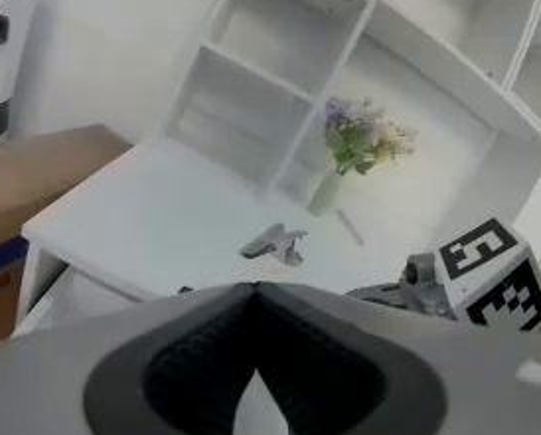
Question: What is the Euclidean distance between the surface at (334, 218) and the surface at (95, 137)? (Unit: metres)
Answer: 0.681 metres.

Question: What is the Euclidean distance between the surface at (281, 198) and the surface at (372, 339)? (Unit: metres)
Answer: 0.688 metres.

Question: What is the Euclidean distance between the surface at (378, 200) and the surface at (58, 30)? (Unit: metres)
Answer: 1.122 metres.

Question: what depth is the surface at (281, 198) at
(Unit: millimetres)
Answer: 759 millimetres.

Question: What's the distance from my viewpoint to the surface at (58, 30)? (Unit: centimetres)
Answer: 62.8 centimetres.

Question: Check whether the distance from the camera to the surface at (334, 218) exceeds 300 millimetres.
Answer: Yep.

